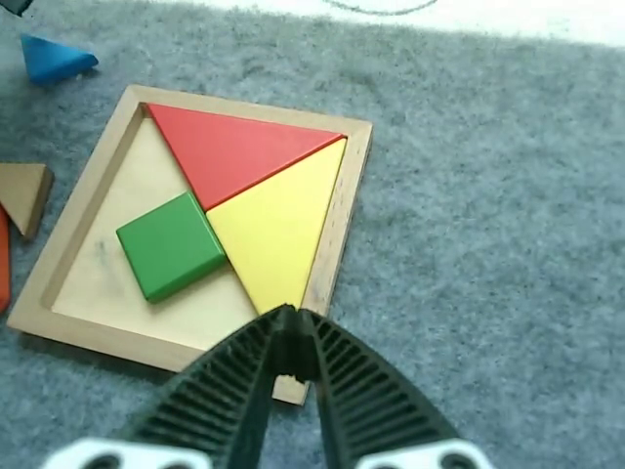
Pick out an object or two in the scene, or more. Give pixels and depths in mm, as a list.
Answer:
- square wooden tray (355, 176): 183 mm
- yellow triangle (278, 239): 174 mm
- red triangle (229, 149): 193 mm
- brown triangle (25, 192): 193 mm
- green square (170, 245): 175 mm
- blue triangle (54, 60): 224 mm

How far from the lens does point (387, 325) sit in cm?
16.3

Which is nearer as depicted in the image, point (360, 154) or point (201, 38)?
point (360, 154)

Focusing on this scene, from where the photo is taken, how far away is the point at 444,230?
0.577 ft

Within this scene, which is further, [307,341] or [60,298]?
[60,298]

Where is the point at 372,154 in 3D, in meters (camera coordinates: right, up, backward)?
(0.021, 0.035, -0.195)

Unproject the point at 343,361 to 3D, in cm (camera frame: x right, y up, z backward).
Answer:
(0.4, -2.9, -10.2)

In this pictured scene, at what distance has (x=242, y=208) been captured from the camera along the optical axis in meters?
0.18

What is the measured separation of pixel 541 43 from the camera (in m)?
0.21

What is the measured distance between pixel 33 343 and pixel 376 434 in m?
0.15

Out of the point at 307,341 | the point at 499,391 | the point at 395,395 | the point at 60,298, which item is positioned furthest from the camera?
the point at 60,298

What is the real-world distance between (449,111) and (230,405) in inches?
6.40

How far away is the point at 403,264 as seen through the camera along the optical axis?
0.564ft

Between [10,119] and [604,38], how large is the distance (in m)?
0.29

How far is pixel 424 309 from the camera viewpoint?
6.46 inches

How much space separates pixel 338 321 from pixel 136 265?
0.08 metres

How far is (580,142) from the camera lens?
188mm

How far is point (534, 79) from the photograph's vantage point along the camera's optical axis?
0.20 metres
